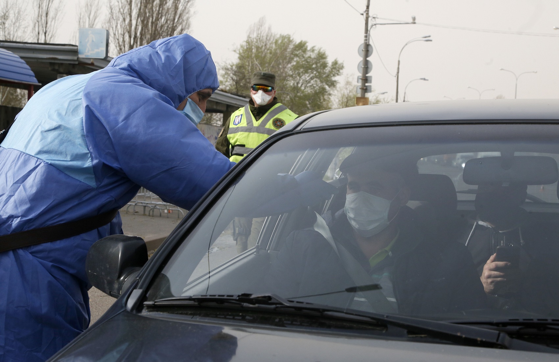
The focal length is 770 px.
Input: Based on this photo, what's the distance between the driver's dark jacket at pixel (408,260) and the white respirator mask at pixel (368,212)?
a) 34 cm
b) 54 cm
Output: a)
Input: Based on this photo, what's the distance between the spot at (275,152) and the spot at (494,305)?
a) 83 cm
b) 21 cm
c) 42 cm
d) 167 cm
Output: a)
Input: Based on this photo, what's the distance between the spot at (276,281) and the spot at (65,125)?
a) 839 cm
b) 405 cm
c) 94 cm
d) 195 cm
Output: c)
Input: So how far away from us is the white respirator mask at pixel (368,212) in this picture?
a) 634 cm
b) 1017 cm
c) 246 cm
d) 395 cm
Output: c)
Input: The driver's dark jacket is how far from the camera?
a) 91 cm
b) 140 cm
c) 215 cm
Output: c)
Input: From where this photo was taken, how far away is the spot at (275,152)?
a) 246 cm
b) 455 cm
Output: a)
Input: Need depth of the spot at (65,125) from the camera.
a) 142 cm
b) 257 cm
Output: b)
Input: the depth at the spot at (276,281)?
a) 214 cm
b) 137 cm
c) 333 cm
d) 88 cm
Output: a)
